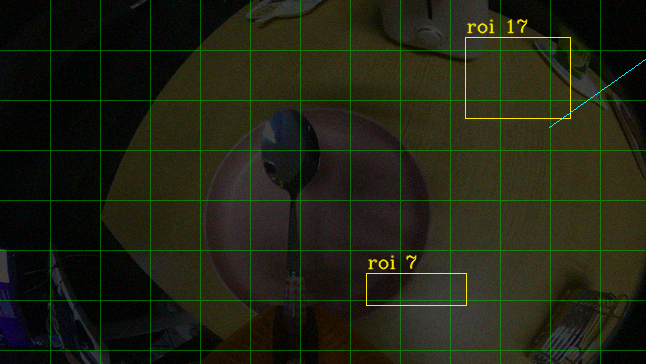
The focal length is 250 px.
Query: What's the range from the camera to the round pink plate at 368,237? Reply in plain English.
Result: The distance between the camera and the round pink plate at 368,237 comes out to 19.5 centimeters.
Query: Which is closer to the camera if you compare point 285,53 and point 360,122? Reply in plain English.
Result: Between point 285,53 and point 360,122, the lens is nearest to point 360,122.
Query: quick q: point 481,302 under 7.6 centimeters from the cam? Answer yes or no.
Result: No.
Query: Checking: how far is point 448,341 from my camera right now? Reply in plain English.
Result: The scene depth at point 448,341 is 14.8 centimeters.
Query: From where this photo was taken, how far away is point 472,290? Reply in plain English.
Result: The range from the camera to point 472,290 is 16.1 centimeters.
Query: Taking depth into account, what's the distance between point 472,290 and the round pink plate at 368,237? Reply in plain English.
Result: The actual distance between point 472,290 and the round pink plate at 368,237 is close to 10.8 centimeters.
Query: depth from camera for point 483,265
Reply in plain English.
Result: As far as I can tell, point 483,265 is 16.6 centimeters from the camera.
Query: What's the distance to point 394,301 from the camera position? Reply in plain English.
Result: The camera is separated from point 394,301 by 17.5 centimeters.
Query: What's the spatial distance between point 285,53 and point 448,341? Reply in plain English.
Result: Point 448,341 lies at a distance from point 285,53 of about 43.2 centimeters.
